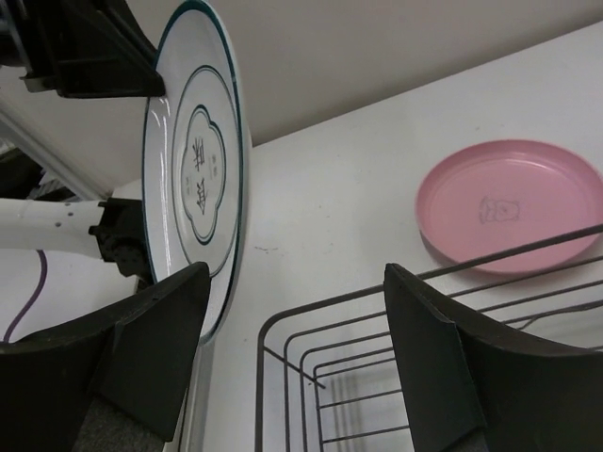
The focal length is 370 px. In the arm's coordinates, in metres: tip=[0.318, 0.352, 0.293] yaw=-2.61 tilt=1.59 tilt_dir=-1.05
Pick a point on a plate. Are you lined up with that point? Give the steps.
Plate: pixel (193, 169)
Going straight down, the gripper lands at: (403, 427)
Error right in the picture ≈ -0.065 m
Error up in the picture ≈ 0.080 m
Picture right, in the arm's axes = (cos(yaw), sin(yaw)) = (cos(-2.61), sin(-2.61)) = (-0.862, -0.507)
Picture up, in the arm's axes = (-sin(yaw), cos(yaw)) = (0.507, -0.862)
Move = error right * picture right + error up * picture up = -0.065 * (-0.862, -0.507) + 0.080 * (0.507, -0.862) = (0.097, -0.036) m
New position = tip + move = (0.318, 0.352) + (0.097, -0.036) = (0.415, 0.316) m
Length of the move = sqrt(0.097^2 + (-0.036)^2) = 0.103 m
Lined up (within 0.02 m)? 0.103 >= 0.02, so no
